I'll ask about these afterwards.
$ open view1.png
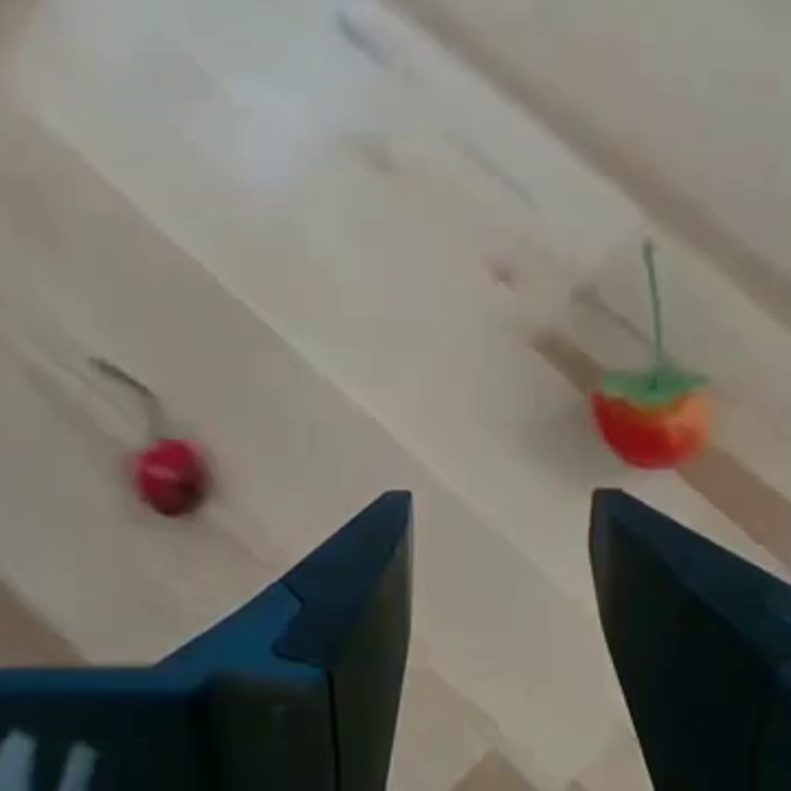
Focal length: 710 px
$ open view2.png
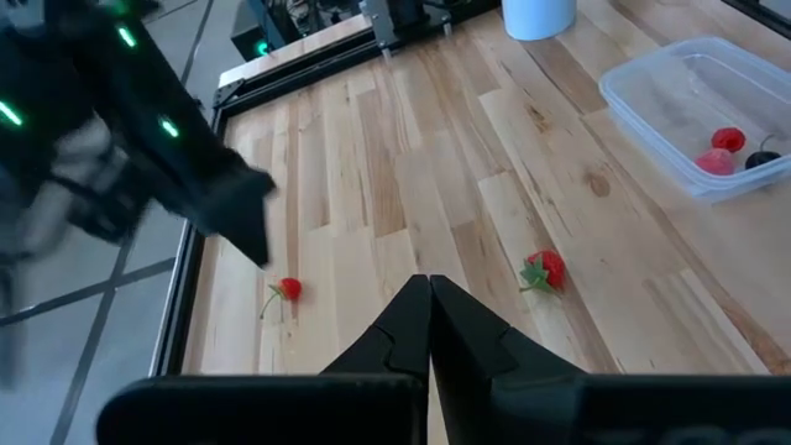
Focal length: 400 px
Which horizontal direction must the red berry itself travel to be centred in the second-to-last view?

right

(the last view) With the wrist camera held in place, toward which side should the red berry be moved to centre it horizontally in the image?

left

